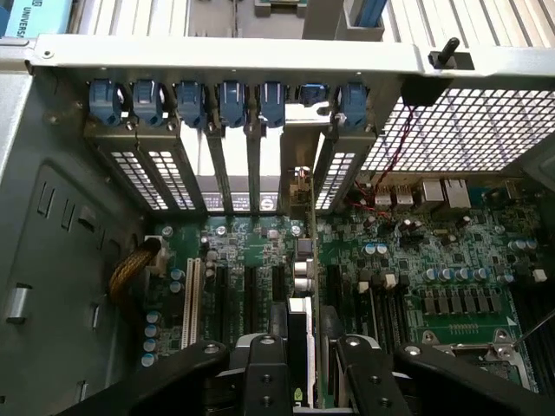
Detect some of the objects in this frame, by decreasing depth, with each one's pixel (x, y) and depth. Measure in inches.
1. light blue box: [28, 18], 13.0 in
2. green computer motherboard: [397, 278], 10.2 in

